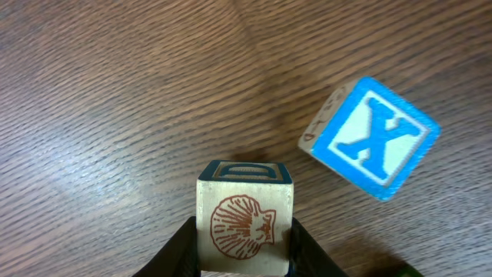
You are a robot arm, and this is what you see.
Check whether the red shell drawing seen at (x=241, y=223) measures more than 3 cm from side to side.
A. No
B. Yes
A

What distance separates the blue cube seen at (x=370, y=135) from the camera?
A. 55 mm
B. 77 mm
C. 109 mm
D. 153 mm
B

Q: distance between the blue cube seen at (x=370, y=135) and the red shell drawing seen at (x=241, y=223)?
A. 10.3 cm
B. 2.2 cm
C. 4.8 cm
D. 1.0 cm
C

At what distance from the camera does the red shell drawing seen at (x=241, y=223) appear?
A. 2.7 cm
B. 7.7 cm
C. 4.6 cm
B

